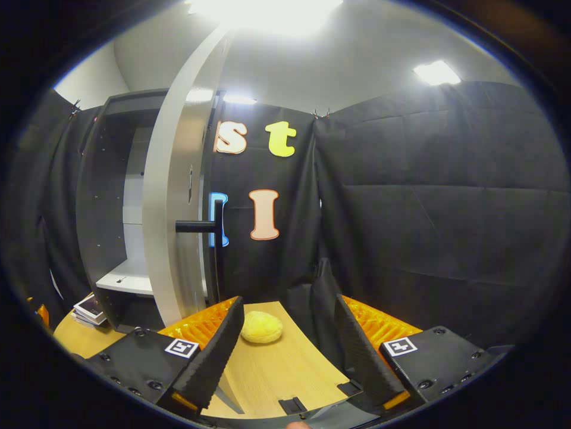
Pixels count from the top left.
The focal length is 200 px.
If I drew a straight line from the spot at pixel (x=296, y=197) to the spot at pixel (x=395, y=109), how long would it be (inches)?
29.8
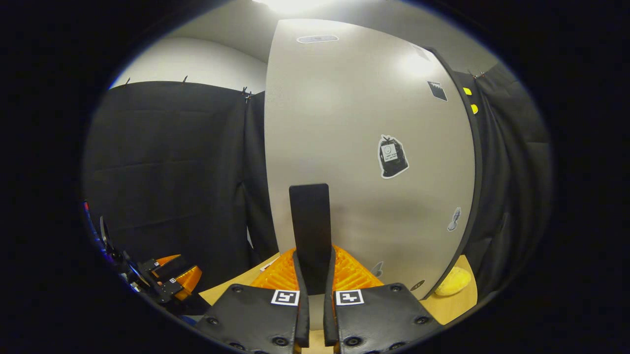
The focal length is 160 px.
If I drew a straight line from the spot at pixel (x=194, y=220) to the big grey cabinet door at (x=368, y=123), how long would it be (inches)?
43.8
